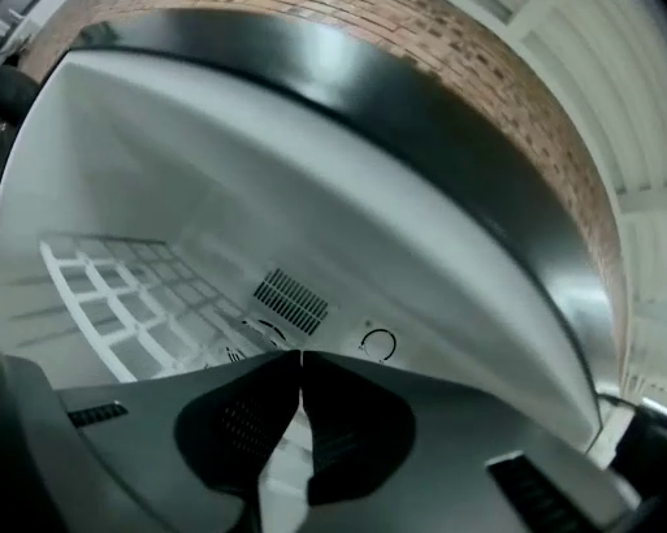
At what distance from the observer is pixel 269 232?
0.750ft

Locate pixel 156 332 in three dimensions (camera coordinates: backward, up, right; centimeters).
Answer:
(-9.6, -4.6, -11.4)

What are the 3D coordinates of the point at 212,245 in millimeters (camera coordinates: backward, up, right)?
(-222, 26, -154)

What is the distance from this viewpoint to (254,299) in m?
0.231

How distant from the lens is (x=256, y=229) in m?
0.227

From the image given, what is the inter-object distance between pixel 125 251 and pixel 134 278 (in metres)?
0.041

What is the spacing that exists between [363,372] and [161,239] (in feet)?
0.860

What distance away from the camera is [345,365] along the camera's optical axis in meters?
0.085

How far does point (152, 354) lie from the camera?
82 mm

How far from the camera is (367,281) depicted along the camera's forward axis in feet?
0.786

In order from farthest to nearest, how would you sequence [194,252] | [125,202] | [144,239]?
[194,252] → [144,239] → [125,202]

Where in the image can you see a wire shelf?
[111, 297]

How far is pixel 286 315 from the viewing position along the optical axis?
23.6cm

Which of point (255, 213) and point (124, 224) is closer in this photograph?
point (124, 224)

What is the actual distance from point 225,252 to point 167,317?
0.125 meters

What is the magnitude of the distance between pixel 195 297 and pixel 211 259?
2.71 inches

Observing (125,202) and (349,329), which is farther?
(349,329)

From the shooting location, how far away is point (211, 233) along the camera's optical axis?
22.1 cm
